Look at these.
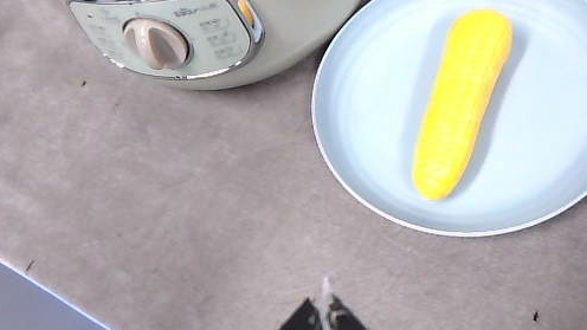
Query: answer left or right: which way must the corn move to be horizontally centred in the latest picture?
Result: left
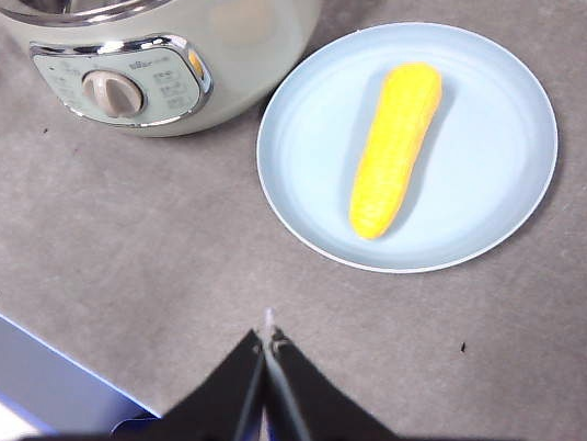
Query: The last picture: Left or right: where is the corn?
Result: right
